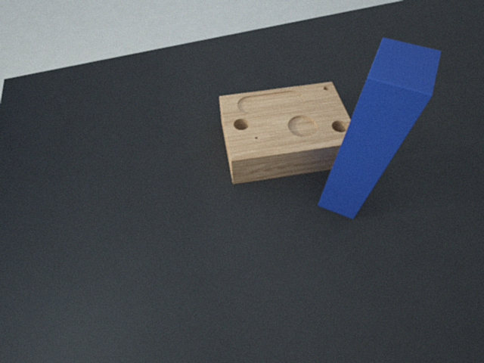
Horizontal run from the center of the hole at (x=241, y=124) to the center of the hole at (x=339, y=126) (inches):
6
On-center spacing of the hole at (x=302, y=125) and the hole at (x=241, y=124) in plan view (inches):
4
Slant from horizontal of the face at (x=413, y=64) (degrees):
0
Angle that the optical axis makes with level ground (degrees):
57
